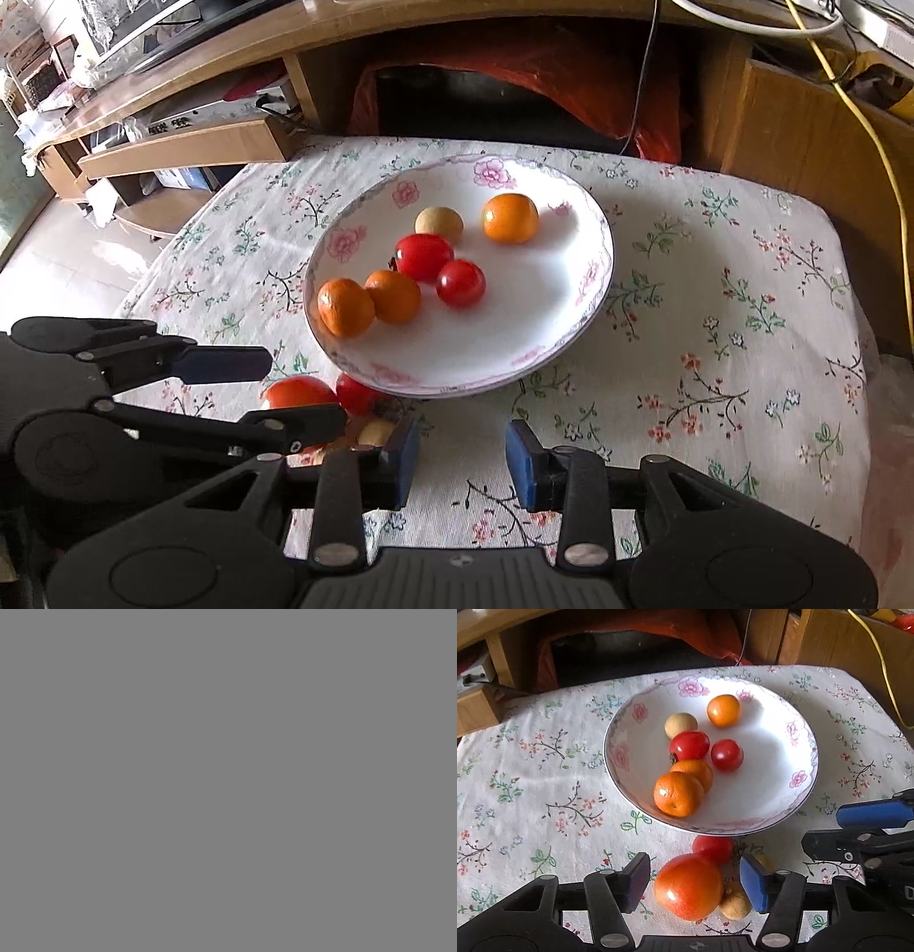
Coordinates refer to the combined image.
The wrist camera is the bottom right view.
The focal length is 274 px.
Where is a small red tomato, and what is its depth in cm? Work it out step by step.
Position in the image: (713, 848)
Opposite edges: (696, 837), (731, 856)
Apparent size = √((731 − 696)² + (856 − 837)²) = 40 px
Real size ≈ 2.8 cm
Depth = focal length × real size / apparent size = 274 × 2.8 / 40 = 19.2 cm
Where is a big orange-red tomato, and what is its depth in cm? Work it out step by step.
Position in the image: (689, 886)
Opposite edges: (662, 867), (720, 904)
Apparent size = √((720 − 662)² + (904 − 867)²) = 69 px
Real size ≈ 4.1 cm
Depth = focal length × real size / apparent size = 274 × 4.1 / 69 = 16.3 cm
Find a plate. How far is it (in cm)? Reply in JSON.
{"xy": [771, 806], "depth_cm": 20.5}
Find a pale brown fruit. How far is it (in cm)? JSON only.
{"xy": [736, 904], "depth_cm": 16.2}
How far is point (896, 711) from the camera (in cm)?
37.2
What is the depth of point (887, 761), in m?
0.253
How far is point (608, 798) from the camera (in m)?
0.222
